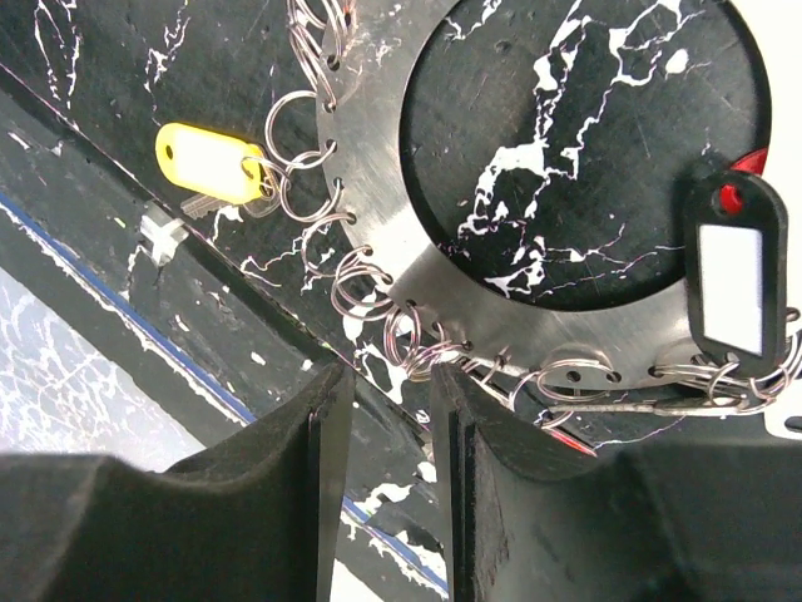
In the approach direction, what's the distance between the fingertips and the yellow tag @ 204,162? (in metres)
~0.069 meters
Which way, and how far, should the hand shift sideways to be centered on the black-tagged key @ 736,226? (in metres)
0.079 meters right
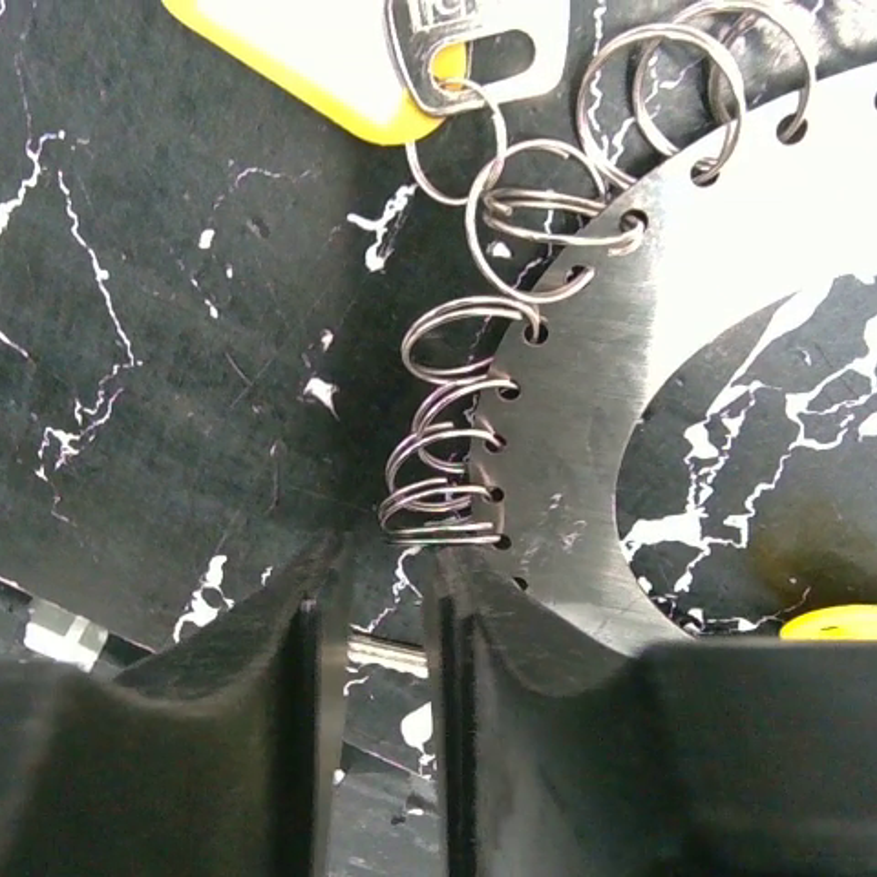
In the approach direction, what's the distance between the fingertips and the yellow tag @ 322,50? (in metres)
~0.028 meters
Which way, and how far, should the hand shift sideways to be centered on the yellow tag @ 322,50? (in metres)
0.003 meters left
